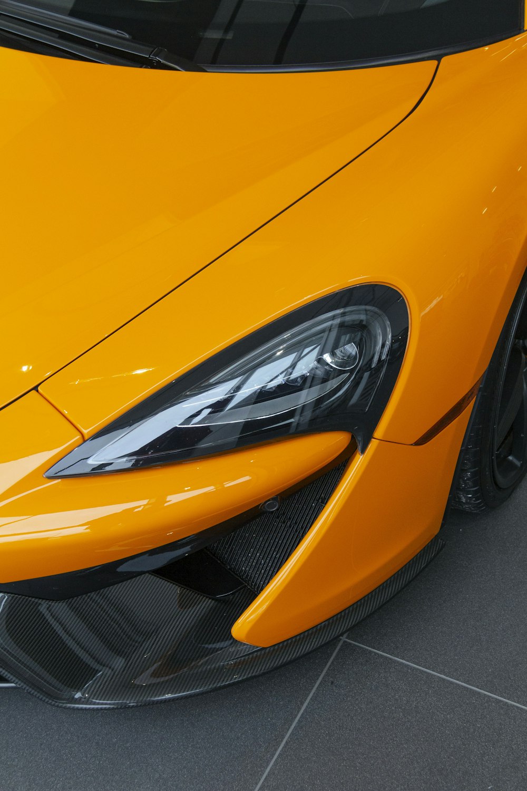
The z-distance from the camera to the headlight lens at pixel column 267, row 387 is 1.5 meters.
